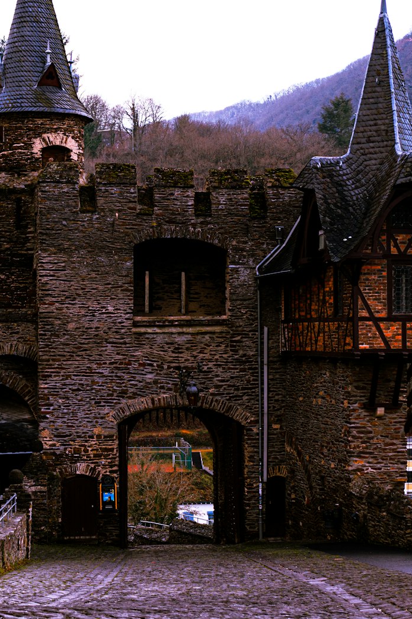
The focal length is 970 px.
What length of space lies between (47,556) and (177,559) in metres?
2.35

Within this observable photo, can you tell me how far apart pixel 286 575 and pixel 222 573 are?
115 centimetres

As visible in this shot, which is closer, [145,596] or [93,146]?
[145,596]

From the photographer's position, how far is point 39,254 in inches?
763

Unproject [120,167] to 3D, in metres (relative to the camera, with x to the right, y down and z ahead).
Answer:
(-1.73, -2.88, 19.73)

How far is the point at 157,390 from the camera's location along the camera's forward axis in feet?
64.8

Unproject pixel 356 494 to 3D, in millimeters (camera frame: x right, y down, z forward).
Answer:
(2564, 3146, 16681)

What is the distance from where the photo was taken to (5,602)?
28.9ft

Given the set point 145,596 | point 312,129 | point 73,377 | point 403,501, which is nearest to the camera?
point 145,596

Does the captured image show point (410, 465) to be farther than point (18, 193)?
Yes

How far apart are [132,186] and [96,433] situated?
5.00 m

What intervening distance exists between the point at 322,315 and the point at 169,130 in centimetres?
4527

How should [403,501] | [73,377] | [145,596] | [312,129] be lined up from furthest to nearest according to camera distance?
[312,129], [73,377], [403,501], [145,596]

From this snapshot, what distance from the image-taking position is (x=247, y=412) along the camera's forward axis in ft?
65.9

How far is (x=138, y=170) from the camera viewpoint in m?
51.5

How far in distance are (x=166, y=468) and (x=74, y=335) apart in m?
25.2

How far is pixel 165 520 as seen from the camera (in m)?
36.5

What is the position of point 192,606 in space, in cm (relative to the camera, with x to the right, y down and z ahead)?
(-12, 276, 918)

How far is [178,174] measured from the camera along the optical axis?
2005 centimetres

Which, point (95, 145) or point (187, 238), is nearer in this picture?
point (187, 238)

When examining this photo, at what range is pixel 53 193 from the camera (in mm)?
19460

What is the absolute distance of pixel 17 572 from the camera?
45.4 ft

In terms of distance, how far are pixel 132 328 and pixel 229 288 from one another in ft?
7.09
